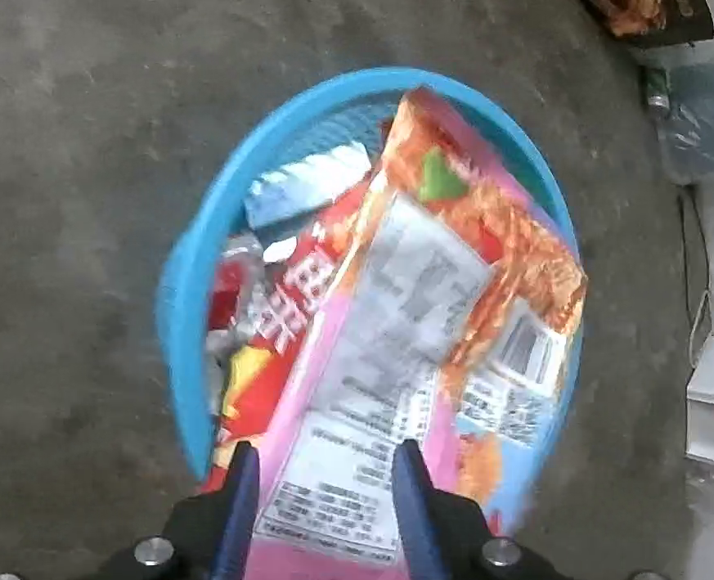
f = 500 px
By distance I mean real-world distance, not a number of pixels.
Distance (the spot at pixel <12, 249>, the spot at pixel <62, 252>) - 4cm
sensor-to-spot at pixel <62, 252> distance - 30cm
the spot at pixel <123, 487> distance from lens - 33cm
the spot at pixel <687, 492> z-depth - 115cm
